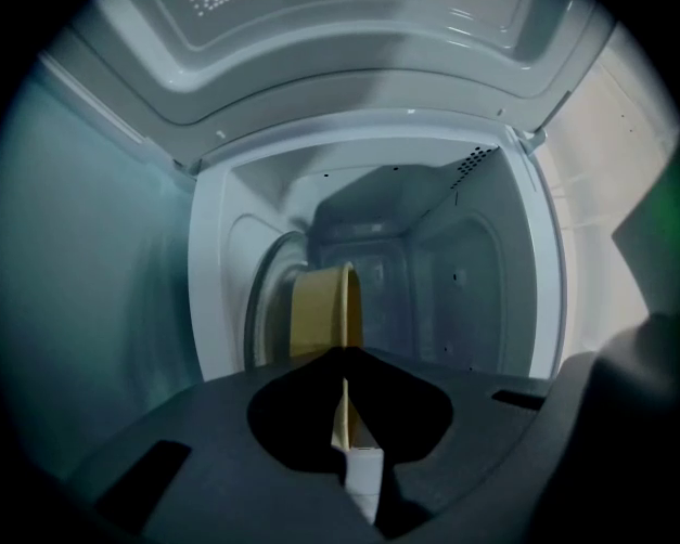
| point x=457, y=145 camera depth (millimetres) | 71 |
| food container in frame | Yes. |
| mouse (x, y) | No mouse in this image. |
